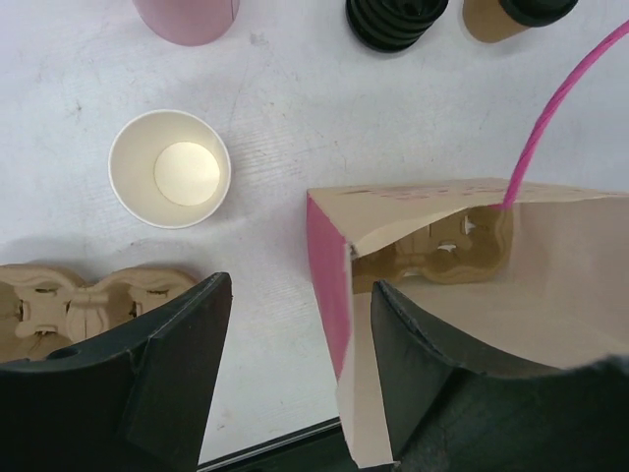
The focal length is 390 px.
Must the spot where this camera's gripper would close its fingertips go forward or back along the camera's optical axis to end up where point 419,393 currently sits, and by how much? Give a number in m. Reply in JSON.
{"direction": "back", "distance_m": 0.069}

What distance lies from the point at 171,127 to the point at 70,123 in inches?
5.95

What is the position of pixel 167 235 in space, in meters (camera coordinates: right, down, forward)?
(-0.156, -0.005, 0.414)

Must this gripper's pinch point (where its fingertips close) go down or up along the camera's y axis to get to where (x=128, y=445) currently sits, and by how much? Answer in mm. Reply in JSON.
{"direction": "down", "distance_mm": 21}

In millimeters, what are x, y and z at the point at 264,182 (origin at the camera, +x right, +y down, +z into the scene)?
(-52, -63, 424)

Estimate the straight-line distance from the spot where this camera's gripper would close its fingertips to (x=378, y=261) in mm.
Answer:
256

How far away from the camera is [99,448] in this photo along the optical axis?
0.07 metres

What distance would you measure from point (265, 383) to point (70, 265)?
0.819ft

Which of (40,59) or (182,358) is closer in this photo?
(182,358)

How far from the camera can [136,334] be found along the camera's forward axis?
0.284 ft

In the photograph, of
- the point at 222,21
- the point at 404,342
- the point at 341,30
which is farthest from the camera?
the point at 341,30

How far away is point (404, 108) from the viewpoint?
43.7cm

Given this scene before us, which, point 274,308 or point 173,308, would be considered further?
point 274,308

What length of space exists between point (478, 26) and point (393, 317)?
42.0 cm

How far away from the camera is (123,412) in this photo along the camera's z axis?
6.8 centimetres

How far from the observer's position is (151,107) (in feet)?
1.30

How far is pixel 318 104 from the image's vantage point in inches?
16.62

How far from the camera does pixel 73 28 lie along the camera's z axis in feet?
1.23

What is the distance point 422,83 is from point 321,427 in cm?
42.3

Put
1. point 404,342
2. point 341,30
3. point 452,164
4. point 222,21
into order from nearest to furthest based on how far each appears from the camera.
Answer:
point 404,342 < point 222,21 < point 341,30 < point 452,164

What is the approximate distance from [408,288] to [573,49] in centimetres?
35.8

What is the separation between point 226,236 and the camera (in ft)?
1.39

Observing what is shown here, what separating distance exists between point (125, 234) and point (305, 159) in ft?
0.68

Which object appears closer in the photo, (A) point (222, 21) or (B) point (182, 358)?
(B) point (182, 358)

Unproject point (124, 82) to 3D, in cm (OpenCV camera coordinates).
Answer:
(-19.1, -16.1, 38.9)

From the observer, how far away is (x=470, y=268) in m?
0.38

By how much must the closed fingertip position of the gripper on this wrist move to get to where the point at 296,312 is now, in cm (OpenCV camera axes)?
(-1.4, 6.6, 29.7)
